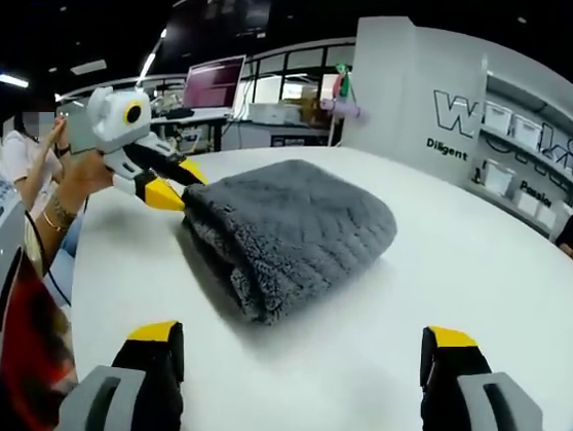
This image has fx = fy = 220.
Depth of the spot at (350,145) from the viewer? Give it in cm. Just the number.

267

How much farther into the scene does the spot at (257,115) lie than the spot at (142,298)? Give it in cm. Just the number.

228

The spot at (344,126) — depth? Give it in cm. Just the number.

263

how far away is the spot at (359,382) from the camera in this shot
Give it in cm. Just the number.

10

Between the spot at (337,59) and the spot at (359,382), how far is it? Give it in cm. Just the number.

426

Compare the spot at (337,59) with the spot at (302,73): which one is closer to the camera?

spot at (337,59)

